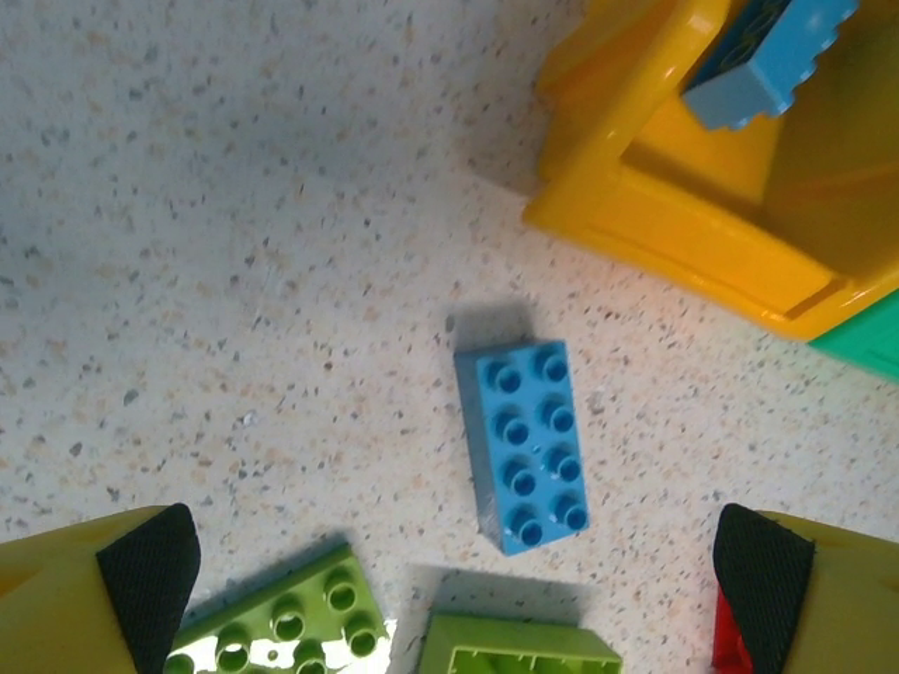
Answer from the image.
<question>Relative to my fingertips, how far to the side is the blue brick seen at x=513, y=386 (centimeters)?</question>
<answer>1.7 centimeters right</answer>
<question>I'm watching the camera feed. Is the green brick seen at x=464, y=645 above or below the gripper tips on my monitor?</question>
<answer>below</answer>
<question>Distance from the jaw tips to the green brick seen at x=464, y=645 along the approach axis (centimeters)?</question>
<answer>3.6 centimeters</answer>
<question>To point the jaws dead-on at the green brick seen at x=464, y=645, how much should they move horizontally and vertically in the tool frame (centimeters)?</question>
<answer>0.3 centimeters right, then 8.4 centimeters down</answer>
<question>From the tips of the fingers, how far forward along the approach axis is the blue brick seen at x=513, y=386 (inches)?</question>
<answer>2.8 inches</answer>
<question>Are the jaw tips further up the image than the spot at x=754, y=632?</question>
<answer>yes</answer>
